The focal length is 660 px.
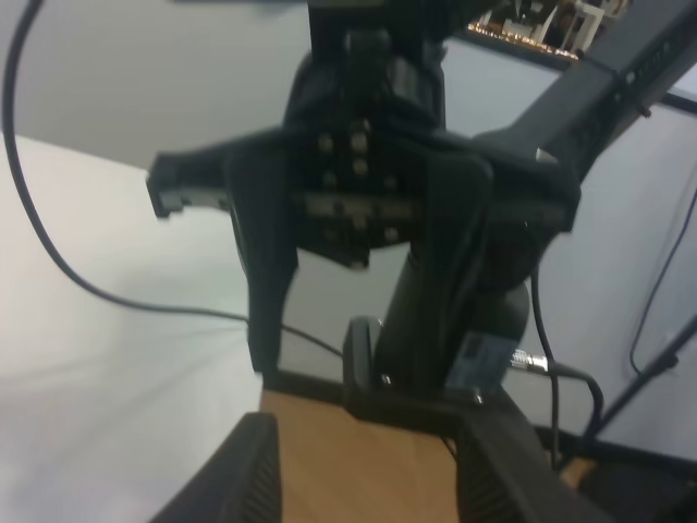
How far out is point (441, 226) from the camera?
0.572 ft

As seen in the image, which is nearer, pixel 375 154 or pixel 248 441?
pixel 248 441

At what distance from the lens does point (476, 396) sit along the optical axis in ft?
1.12

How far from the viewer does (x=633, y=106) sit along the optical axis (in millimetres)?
294

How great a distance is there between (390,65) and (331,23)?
2.4 cm

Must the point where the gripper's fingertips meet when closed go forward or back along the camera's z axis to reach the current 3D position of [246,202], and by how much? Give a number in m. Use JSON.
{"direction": "forward", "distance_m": 0.057}

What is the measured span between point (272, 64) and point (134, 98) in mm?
184

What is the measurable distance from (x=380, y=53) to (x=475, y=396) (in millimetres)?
210

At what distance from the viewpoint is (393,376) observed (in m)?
0.34

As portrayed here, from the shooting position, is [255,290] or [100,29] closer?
[255,290]

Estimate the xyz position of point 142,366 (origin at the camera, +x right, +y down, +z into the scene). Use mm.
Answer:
(-142, 67, 443)

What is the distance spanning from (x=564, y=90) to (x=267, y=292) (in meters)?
0.19

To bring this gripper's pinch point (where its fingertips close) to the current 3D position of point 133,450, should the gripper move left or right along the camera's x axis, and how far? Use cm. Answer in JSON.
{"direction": "left", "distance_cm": 13.3}

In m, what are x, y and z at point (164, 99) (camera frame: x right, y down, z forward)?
(-0.245, -0.215, 0.862)

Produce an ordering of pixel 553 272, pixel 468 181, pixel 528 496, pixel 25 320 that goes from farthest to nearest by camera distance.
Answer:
pixel 553 272
pixel 25 320
pixel 468 181
pixel 528 496

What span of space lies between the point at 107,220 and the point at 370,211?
424mm

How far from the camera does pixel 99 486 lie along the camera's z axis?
0.36 meters

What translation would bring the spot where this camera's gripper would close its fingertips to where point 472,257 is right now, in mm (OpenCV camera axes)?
(29, -32, 57)

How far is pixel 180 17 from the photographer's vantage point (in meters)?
0.80

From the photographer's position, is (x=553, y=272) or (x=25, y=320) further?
(x=553, y=272)

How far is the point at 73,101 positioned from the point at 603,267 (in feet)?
2.85

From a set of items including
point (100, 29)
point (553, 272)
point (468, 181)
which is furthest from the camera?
point (553, 272)

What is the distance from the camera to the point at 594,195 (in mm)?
1057

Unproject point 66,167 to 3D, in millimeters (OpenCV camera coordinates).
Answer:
(-262, -90, 608)

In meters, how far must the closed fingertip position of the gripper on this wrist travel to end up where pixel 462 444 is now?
0.02

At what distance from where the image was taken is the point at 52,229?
52.7 centimetres

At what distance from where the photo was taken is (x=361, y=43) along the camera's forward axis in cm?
18.5
